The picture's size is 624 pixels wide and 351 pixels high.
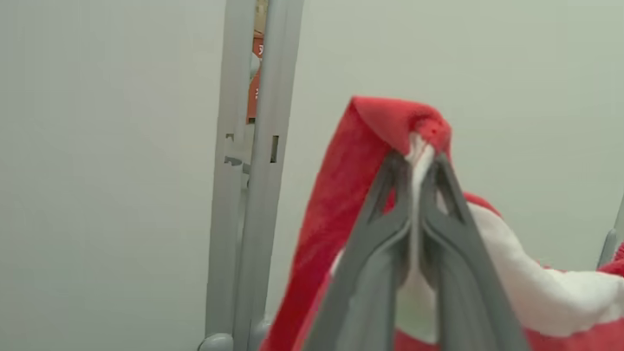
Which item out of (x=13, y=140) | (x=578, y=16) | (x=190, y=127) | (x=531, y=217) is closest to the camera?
(x=13, y=140)

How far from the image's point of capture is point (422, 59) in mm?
584

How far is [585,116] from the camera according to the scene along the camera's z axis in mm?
801

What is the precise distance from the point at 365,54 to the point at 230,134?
19.8cm

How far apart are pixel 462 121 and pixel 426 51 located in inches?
5.47

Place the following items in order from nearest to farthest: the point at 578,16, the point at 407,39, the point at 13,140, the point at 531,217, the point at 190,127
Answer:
the point at 13,140, the point at 190,127, the point at 407,39, the point at 578,16, the point at 531,217

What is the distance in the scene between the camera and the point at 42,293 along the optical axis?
0.492 metres

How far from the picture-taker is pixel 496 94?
669 millimetres

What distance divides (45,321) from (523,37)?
2.469 ft

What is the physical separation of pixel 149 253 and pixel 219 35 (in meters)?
0.254

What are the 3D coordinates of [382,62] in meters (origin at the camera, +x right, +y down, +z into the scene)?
(0.096, -0.154, 0.560)

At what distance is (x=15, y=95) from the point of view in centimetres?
42.0

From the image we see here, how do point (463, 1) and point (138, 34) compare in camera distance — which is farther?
point (463, 1)

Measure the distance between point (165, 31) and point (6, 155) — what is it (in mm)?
180

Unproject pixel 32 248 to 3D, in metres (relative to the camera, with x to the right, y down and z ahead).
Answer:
(-0.267, 0.069, 0.473)

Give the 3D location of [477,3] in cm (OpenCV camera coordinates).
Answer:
(25.2, -26.5, 59.3)

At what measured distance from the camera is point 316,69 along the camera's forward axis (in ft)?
1.726

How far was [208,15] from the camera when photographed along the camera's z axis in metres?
0.457

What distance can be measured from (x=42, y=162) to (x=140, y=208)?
0.099 m

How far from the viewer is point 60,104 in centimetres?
43.6

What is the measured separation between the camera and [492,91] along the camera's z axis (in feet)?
2.175

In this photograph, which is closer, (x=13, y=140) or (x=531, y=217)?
(x=13, y=140)
